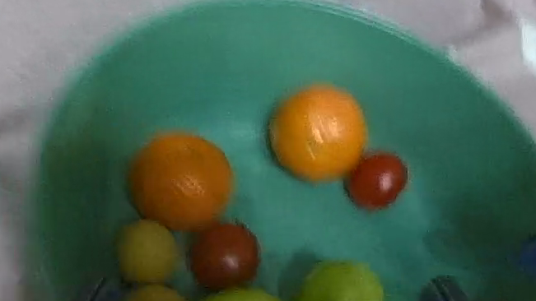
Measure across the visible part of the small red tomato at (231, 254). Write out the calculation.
True size ~ 2.8 cm
Endpoints: (190, 262), (259, 249)
Size in pixels = sqrt((259 - 190)**2 + (262 - 249)**2) = 70 px
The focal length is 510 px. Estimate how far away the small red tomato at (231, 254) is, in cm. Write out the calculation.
Distance from the camera = focal length * true size / size in pixels = 510 * 2.8 / 70 = 20.4 cm
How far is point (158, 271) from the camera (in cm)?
19.1
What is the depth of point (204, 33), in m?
0.21
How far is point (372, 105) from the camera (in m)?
0.26
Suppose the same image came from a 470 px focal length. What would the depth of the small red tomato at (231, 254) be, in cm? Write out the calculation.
Distance from the camera = focal length * true size / size in pixels = 470 * 2.8 / 70 = 18.8 cm
